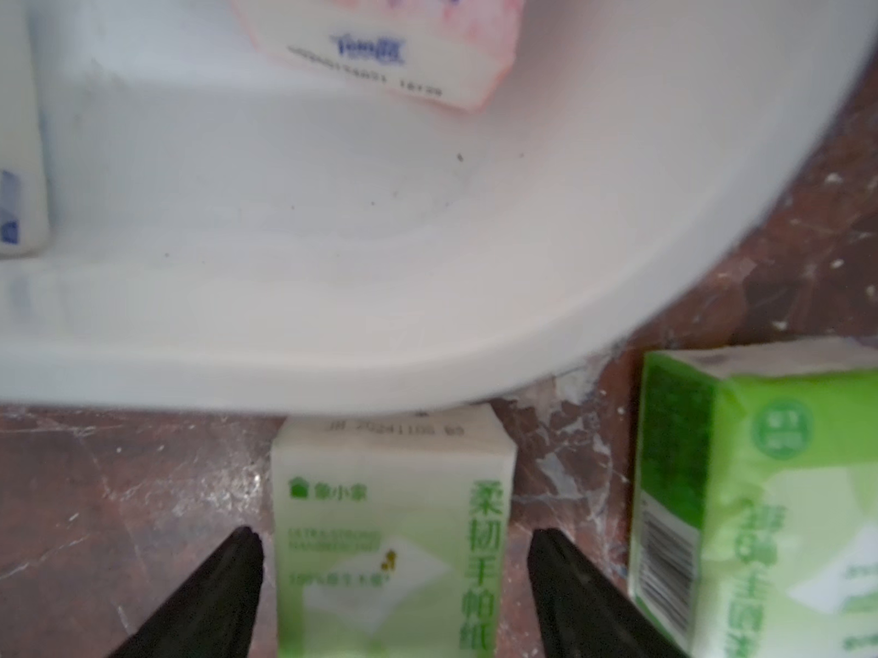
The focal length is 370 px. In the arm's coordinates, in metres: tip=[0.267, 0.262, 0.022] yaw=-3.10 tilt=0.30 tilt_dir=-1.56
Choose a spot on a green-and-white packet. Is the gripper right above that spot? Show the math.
Green-and-white packet: at (381, 508)
Spot straight below the gripper: (396, 541)
Offset right in the image ~ -0.003 m
Offset up in the image ~ 0.018 m
Image right, in the arm's axes = (cos(yaw), sin(yaw)) = (cos(-3.10), sin(-3.10)) = (-0.999, -0.042)
Image up, in the arm's axes = (-sin(yaw), cos(yaw)) = (0.042, -0.999)
Move = offset right * image right + offset up * image up = -0.003 * (-0.999, -0.042) + 0.018 * (0.042, -0.999) = (0.004, -0.018) m
Target = tip + move = (0.267, 0.262) + (0.004, -0.018) = (0.271, 0.244) m
Distance to move = sqrt(0.004**2 + (-0.018)**2) = 0.018 m
Lined up (within 0.02 m)? 0.018 < 0.02, so yes
